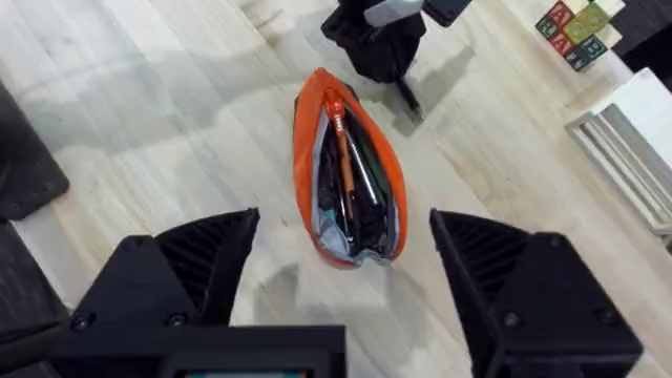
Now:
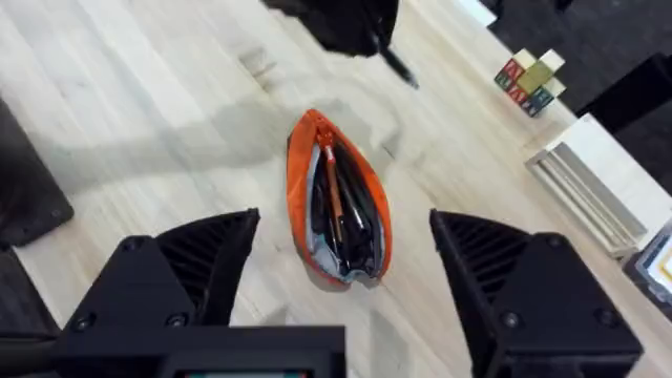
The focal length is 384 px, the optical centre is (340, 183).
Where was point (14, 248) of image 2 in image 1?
[12, 222]
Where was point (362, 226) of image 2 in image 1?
[376, 201]
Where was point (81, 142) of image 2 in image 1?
[72, 106]
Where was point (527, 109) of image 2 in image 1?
[573, 62]
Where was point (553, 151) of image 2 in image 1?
[600, 114]
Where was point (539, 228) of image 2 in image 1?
[574, 200]
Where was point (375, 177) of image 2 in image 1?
[389, 150]
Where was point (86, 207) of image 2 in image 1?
[81, 178]
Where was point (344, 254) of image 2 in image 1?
[355, 232]
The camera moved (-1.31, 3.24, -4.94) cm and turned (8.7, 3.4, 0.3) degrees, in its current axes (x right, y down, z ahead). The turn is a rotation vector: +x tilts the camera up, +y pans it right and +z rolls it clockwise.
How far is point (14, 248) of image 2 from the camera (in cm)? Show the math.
In image 1: (12, 222)
Lens distortion: small
With the camera's turn undone = (12, 222) rotated by (-8.7, -3.4, -0.3) degrees = (-40, 288)
Shift in x = -40 − 14 = -54 px
Pixels from centre = -40 − 340 = -380 px
Depth = (focal length × move right − pixels from centre × move ahead) / shift = (384 × (-1.31) − (-380) × (-4.94)) / (-54) = (-503.04 − 1877.2) / (-54) = -2380.24 / (-54) = 44.1 cm
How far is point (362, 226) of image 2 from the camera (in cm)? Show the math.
In image 1: (376, 201)
Lens distortion: small
With the camera's turn undone = (376, 201) rotated by (-8.7, -3.4, -0.3) degrees = (354, 260)
Shift in y = 260 − 226 = 34 px
Pixels from centre = 260 − 183 = 77 px
Depth = (focal length × move down − pixels from centre × move ahead) / shift = (384 × 3.24 − 77 × (-4.94)) / 34 = (1244.16 − (-380.38)) / 34 = 1624.54 / 34 = 47.8 cm
